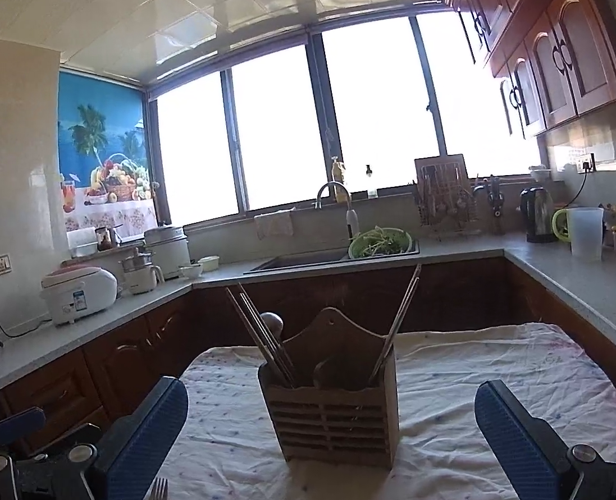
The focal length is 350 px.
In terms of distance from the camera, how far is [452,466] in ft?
1.016

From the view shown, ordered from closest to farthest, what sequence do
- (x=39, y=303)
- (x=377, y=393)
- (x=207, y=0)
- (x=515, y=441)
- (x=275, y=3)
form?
(x=515, y=441) < (x=377, y=393) < (x=39, y=303) < (x=207, y=0) < (x=275, y=3)

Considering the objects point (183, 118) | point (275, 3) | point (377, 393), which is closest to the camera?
point (377, 393)

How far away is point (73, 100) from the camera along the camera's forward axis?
5.426ft

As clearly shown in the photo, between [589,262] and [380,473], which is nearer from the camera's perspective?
[380,473]

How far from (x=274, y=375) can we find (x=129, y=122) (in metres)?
2.467

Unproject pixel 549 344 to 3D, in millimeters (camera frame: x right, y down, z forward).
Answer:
(435, 164, 497)

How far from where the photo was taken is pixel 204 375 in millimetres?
680

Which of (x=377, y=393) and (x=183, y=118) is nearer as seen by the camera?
(x=377, y=393)

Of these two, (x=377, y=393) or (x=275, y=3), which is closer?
(x=377, y=393)

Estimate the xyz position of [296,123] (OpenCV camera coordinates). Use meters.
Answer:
(-0.080, -0.823, 2.151)

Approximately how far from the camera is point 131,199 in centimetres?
217.0

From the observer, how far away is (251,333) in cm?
39.5

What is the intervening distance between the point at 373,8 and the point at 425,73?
1.863 feet

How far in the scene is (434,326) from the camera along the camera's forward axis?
1.333 metres

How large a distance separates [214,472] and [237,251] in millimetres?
1832

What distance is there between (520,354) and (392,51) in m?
2.019

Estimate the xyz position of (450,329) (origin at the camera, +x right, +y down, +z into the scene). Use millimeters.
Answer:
(586, 323, 1313)

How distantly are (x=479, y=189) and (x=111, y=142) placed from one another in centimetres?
227.0

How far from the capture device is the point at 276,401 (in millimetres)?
373

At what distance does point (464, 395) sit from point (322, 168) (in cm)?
185.6

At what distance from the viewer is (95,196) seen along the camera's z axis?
1854 mm

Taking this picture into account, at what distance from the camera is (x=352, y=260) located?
4.916 feet
